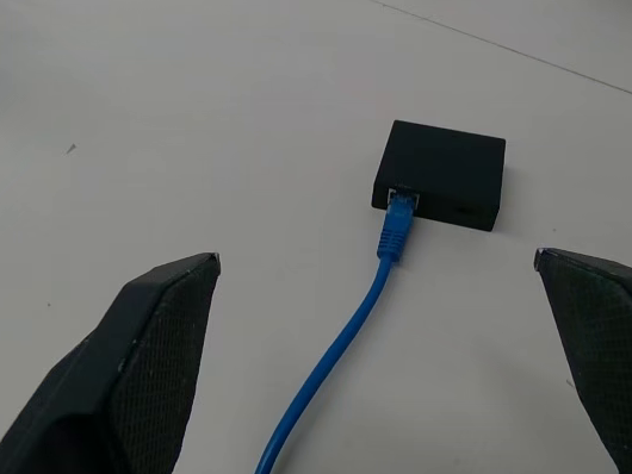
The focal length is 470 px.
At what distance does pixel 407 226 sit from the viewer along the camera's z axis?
0.618 ft

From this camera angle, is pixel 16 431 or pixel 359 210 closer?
pixel 16 431

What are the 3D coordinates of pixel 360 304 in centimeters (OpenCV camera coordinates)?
(1.7, 2.5, 17.5)

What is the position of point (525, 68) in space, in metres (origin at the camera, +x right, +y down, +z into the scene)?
(0.127, -0.102, 0.276)

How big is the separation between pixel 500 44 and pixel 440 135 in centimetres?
13.1

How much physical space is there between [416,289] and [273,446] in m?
0.077

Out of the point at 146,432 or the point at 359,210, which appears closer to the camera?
the point at 146,432

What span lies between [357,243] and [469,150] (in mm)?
66

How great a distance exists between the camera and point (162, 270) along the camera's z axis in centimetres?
8.8

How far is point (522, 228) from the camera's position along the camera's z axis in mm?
197

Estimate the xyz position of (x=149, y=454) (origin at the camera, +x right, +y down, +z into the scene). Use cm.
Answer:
(-2.4, 3.1, 6.8)

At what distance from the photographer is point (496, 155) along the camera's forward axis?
20.2 centimetres

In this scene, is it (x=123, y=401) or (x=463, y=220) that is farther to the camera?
(x=463, y=220)

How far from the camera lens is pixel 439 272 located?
0.184 metres

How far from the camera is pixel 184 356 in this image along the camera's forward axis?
8.1 centimetres

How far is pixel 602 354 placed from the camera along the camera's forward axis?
0.077m

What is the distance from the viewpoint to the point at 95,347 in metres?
0.065

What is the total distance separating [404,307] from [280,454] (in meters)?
0.067

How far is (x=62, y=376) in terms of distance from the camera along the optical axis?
0.063m

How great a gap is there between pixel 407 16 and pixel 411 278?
0.730ft

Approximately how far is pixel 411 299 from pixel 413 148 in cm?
7.0
